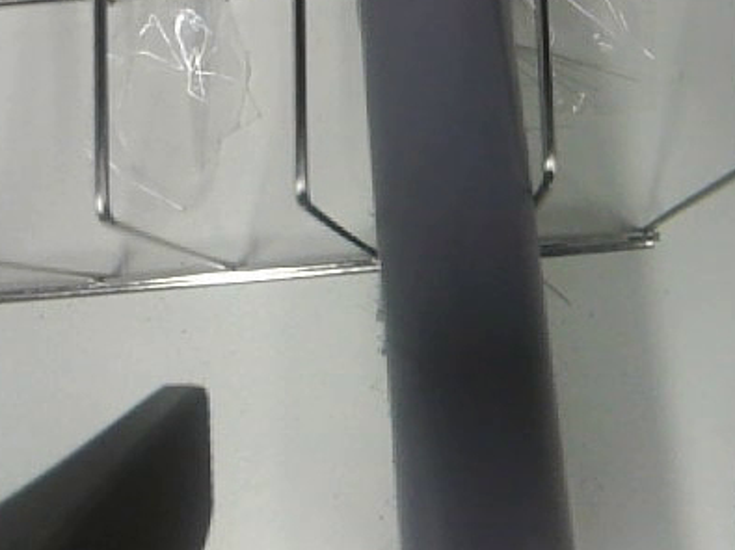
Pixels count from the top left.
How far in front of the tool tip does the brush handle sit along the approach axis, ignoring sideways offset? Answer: The brush handle: 45 millimeters.
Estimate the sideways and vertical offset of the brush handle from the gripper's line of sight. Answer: I'd say 4 millimeters to the left and 7 millimeters up.
